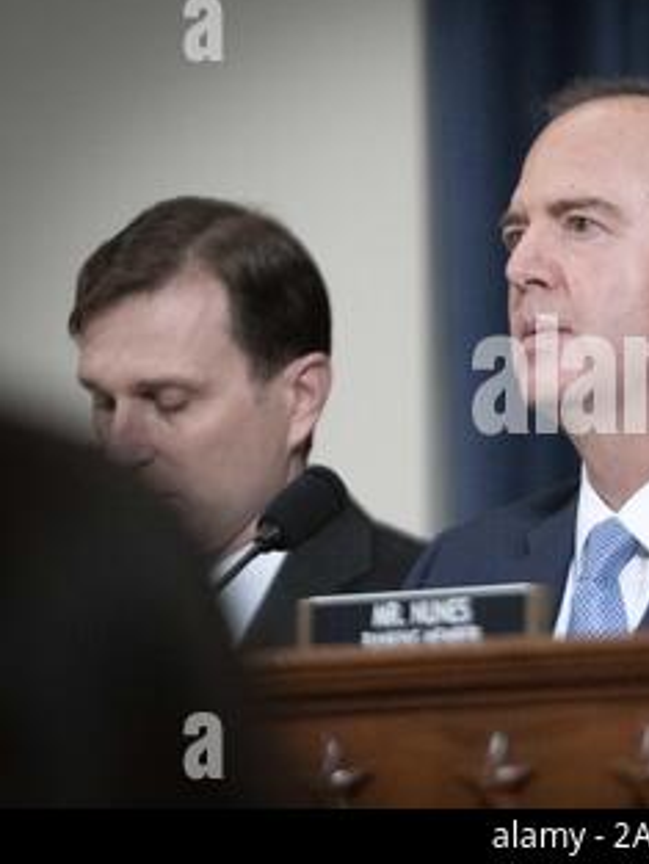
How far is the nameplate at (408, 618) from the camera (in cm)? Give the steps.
Opposite edges: (296, 624), (550, 609)
Actual size across the view: about 18.3 cm
Apparent size = sqrt((550 - 296)^2 + (624 - 609)^2) = 254 px
Focal length: about 4660 px
Depth = focal length * actual size / apparent size = 4660 * 18.3 / 254 = 335.7 cm
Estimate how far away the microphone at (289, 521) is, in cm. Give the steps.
Opposite edges: (217, 589), (339, 477)
Actual size across the view: about 15.4 cm
Apparent size = sqrt((339 - 217)^2 + (589 - 477)^2) = 166 px
Depth = focal length * actual size / apparent size = 4660 * 15.4 / 166 = 432.3 cm
